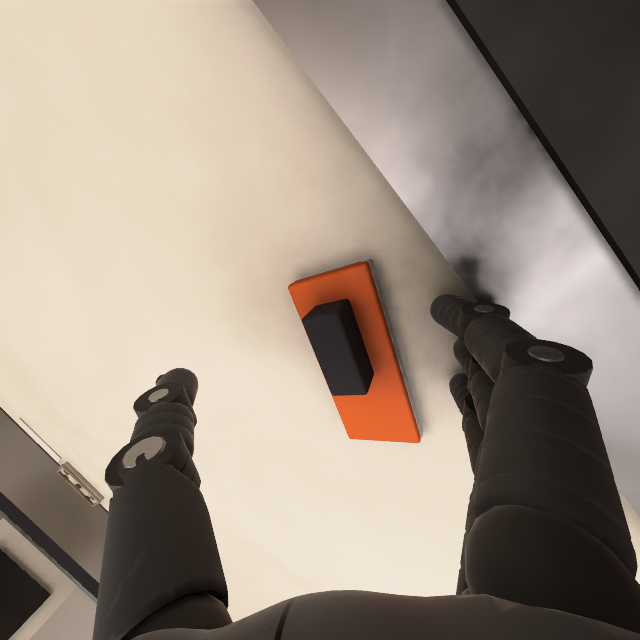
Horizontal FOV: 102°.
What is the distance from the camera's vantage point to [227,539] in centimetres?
41.9

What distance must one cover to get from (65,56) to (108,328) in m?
0.220

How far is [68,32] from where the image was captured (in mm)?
148

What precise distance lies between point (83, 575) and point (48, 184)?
3.578 ft

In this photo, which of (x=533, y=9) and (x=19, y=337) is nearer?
(x=533, y=9)

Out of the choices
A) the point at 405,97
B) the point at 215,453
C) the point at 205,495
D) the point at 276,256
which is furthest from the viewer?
the point at 205,495

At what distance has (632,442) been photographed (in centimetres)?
10.6

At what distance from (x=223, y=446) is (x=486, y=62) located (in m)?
0.344

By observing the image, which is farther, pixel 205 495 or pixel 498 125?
pixel 205 495

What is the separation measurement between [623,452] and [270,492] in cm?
29.6

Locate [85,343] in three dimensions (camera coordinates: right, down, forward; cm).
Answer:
(-28.7, 2.9, 31.3)

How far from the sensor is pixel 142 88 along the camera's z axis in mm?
145

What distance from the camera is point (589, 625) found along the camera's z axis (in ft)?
0.081

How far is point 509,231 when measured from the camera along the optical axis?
0.092 metres

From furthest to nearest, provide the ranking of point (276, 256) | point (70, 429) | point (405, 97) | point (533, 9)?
1. point (70, 429)
2. point (276, 256)
3. point (405, 97)
4. point (533, 9)

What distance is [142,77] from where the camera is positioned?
0.143 m

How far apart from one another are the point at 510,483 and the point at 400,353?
113 mm

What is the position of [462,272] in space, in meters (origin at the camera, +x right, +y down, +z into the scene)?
(0.058, -0.019, 0.104)

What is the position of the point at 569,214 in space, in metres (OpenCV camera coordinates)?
(0.082, -0.035, 0.084)

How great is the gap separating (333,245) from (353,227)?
15 mm

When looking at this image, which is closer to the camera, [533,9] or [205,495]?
[533,9]

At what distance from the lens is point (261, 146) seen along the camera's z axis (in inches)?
5.26

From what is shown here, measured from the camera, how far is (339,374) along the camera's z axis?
5.38 inches
